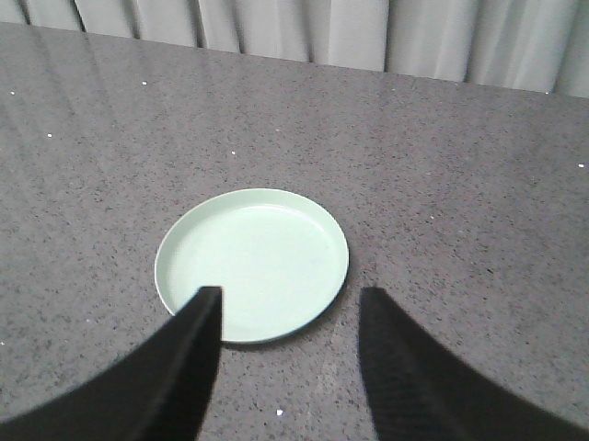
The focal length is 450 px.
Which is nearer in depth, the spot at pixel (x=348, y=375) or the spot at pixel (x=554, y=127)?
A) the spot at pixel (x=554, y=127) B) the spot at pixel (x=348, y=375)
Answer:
B
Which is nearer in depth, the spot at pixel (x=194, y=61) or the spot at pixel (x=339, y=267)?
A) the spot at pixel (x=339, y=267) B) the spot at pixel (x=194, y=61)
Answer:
A
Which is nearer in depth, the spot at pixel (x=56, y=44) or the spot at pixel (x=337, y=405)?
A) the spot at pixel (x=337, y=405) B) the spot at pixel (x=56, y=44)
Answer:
A
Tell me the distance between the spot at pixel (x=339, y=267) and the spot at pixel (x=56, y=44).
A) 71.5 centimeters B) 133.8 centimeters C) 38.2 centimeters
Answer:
A
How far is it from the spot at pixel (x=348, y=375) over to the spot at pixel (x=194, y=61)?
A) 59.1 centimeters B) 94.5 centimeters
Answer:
A
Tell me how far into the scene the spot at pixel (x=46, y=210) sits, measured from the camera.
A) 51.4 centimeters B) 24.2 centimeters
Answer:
A
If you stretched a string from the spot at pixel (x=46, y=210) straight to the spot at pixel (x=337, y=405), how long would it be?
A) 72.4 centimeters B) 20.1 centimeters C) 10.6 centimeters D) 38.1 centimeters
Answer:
D
